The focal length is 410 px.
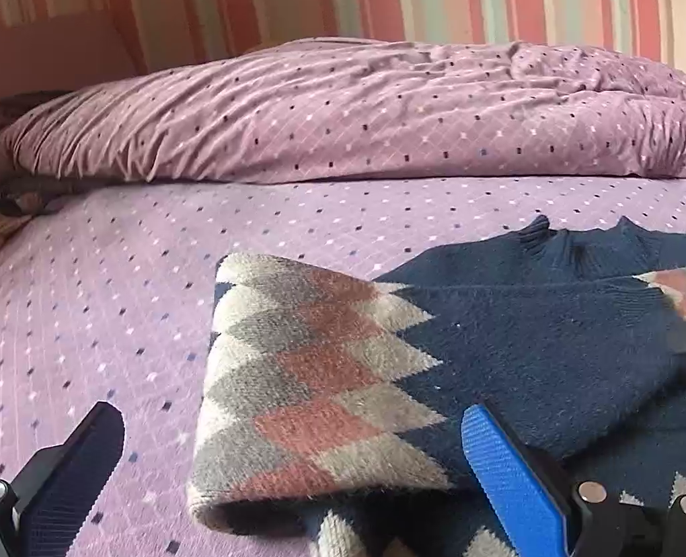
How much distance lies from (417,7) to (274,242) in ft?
4.085

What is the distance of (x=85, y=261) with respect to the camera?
0.466 meters

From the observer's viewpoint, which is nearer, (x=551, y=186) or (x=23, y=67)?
(x=551, y=186)

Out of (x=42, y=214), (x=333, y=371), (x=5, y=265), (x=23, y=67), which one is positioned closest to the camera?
(x=333, y=371)

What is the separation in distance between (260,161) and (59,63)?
1.118 m

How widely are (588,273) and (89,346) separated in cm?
44.9

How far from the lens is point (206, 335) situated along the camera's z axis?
0.328 metres

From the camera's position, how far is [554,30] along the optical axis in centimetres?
116.5

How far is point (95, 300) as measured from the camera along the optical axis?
388mm

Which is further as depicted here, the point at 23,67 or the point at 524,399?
the point at 23,67

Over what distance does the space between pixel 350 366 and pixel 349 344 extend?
0.017m

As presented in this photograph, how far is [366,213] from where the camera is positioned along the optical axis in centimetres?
47.9

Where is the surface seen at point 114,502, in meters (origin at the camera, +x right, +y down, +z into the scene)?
(-0.131, 0.134, 0.193)

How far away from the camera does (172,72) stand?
67.1 cm

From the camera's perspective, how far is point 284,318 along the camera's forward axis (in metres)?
0.237

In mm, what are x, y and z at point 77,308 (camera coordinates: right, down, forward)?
(-282, 30, 378)

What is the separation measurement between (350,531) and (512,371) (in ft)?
0.448

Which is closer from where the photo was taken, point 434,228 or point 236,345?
point 236,345

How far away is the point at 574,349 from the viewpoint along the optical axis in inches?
9.50

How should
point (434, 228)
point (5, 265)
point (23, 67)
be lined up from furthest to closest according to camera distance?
1. point (23, 67)
2. point (5, 265)
3. point (434, 228)

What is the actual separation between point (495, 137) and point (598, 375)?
0.394 metres

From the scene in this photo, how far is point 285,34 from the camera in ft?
4.394

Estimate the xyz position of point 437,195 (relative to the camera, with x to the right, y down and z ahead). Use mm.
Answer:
(120, -104, 508)
